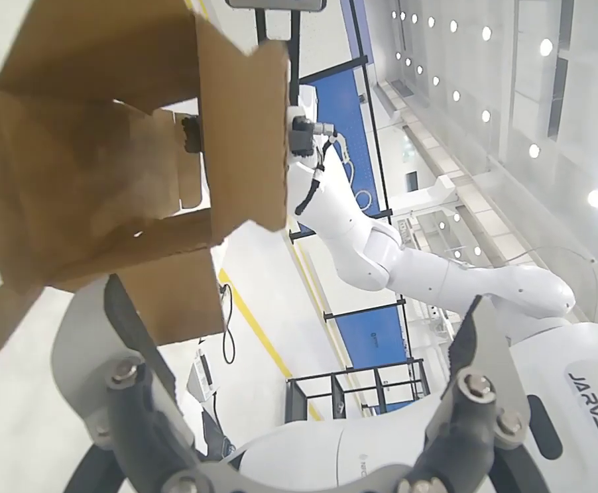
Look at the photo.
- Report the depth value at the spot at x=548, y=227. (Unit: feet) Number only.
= 14.4
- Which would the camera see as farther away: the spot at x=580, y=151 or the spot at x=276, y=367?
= spot at x=580, y=151
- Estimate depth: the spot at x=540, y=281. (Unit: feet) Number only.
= 1.5
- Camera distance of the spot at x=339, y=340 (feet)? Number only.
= 13.8
